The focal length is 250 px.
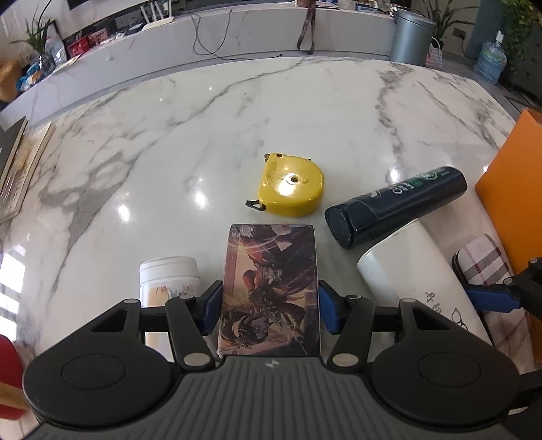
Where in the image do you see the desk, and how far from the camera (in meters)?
[237,112], 0.270 meters

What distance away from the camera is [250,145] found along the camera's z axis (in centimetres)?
23.8

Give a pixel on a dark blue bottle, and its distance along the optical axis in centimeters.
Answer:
(396, 206), 15.8 centimeters

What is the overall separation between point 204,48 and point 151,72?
35.6cm

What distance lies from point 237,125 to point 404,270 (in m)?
0.216

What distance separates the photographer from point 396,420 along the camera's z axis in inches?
1.43

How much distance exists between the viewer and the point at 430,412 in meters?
0.034

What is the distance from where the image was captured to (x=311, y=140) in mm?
240

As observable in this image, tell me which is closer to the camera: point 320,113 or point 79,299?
point 79,299

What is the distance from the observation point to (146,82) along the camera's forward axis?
1.125 ft

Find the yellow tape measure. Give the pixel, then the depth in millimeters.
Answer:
(291,190), 184 millimeters

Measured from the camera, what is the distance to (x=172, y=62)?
1.198 meters

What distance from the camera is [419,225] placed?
148mm

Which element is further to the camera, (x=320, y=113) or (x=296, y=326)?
(x=320, y=113)

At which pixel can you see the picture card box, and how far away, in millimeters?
(271,288), 131 millimeters

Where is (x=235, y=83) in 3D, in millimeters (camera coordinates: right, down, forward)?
(-51, -197, 309)

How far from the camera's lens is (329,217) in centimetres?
17.5

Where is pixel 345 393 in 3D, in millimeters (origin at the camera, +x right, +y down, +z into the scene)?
(17, 38, 47)

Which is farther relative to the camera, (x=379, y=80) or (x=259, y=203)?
(x=379, y=80)

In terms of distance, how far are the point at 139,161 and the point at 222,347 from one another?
21.2 cm

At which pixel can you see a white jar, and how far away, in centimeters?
(169, 271), 14.4 centimeters

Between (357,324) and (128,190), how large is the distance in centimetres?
22.8
